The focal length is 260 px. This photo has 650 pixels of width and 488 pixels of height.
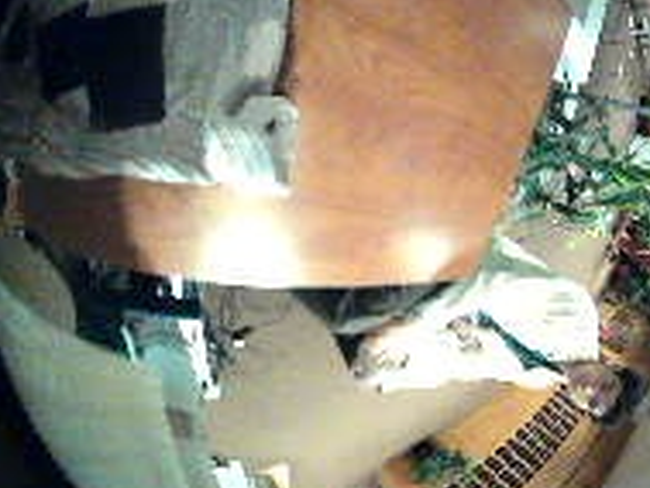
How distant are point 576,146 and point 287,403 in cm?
225.0

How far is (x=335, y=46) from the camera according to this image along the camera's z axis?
0.22m

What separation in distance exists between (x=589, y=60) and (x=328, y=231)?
1268 millimetres

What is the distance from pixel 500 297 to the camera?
2.020 feet

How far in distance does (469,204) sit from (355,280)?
219 mm

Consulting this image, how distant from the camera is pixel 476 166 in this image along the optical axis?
1.098 feet

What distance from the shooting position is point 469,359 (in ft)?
2.67

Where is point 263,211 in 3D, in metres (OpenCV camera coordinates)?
(-0.068, -0.033, 0.293)

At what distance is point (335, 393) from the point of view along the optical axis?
6.452ft

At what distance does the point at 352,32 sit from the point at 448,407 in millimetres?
4166

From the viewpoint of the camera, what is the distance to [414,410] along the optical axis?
2698 mm

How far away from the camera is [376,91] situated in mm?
249

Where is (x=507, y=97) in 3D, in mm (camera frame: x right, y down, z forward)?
(265, -223, 282)

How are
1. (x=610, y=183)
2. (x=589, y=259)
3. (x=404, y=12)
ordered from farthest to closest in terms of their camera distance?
(x=589, y=259) > (x=610, y=183) > (x=404, y=12)

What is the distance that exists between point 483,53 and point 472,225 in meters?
0.29

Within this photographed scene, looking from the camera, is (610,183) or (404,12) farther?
(610,183)

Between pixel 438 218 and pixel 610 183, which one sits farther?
pixel 610 183

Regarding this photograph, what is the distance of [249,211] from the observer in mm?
290

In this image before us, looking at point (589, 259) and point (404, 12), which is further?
point (589, 259)

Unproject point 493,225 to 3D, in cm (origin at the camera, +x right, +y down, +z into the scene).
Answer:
(31.1, -2.6, 41.5)

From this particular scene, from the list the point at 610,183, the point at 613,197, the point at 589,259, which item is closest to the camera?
the point at 613,197

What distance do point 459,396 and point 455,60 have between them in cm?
401.8

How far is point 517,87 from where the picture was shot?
274mm
